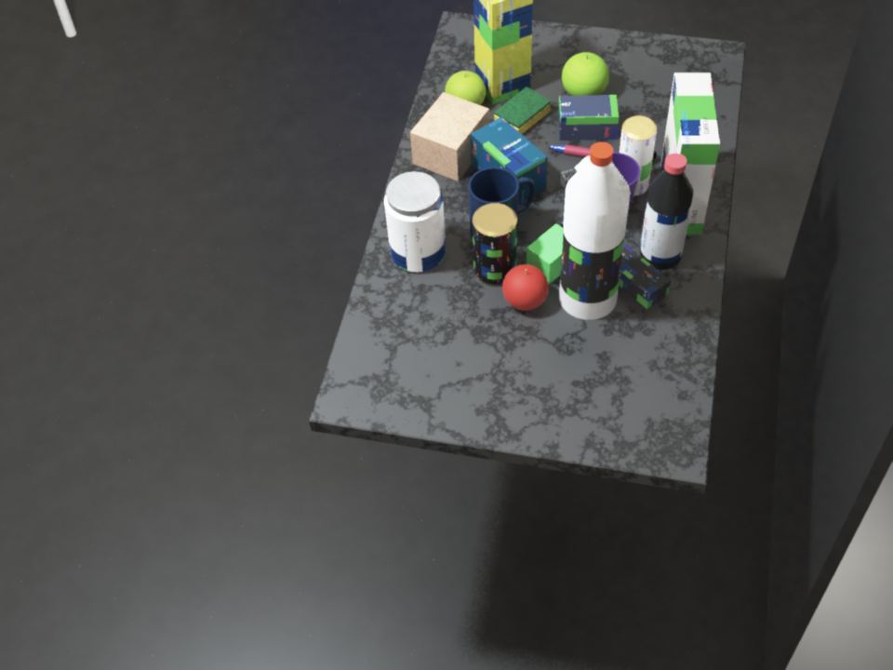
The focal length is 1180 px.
What distance is there between the sponge located at (x=524, y=109) and the box located at (x=447, y=136)?
about 0.18 metres
What's the z-distance of the can located at (x=494, y=242) from the camera?
about 1.75 metres
Guess how far the sponge located at (x=524, y=109) is from the lens.
about 2.03 metres
Is the camera closer to the spot at (x=566, y=9) than to the box located at (x=447, y=136)? Yes or no?
no
